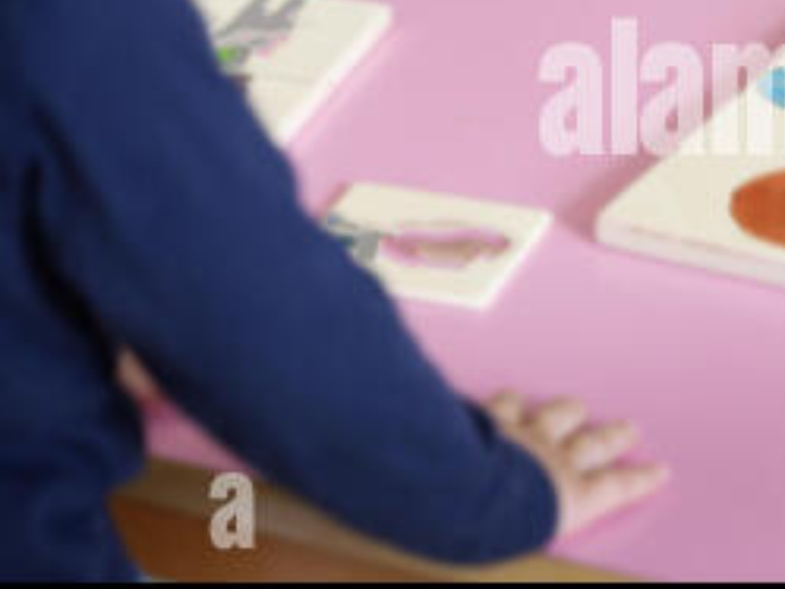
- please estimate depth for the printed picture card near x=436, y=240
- The depth of the printed picture card near x=436, y=240 is 1.28 meters.
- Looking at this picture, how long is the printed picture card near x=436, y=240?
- The physical length of the printed picture card near x=436, y=240 comes to roughly 0.08 meters.
